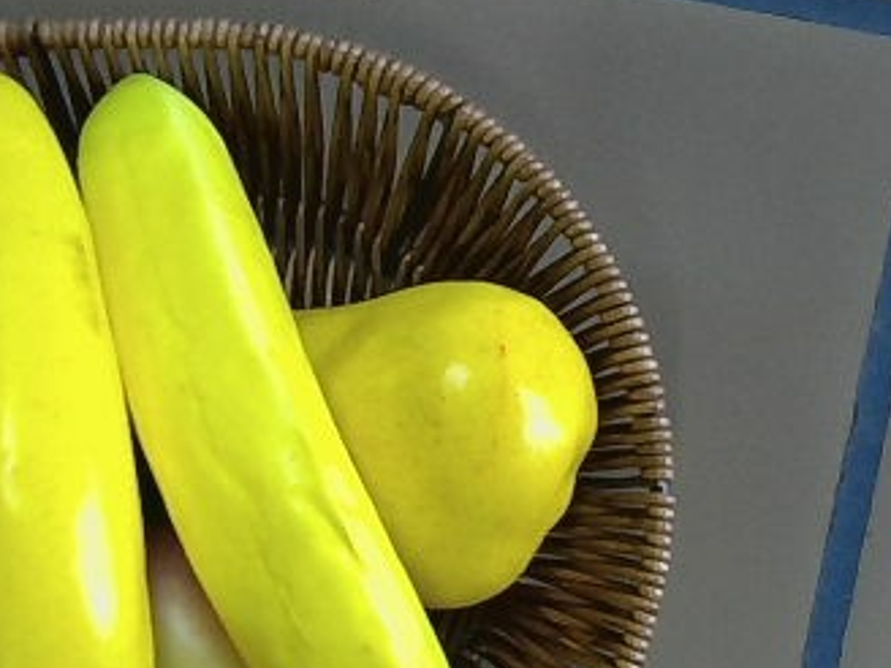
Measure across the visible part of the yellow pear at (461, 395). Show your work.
Physical span: about 6.8 cm
Edges: (418, 286), (528, 561)
Span in the image = sqrt((528 - 418)^2 + (561 - 286)^2) = 296 px
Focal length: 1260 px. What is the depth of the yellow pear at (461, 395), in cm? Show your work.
Depth = focal length * physical span / span in the image = 1260 * 6.8 / 296 = 28.9 cm
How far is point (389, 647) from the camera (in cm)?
25.3
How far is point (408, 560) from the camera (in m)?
0.278
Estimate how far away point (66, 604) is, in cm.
22.6
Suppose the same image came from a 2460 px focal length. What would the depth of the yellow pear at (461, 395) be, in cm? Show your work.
Depth = focal length * physical span / span in the image = 2460 * 6.8 / 296 = 56.5 cm
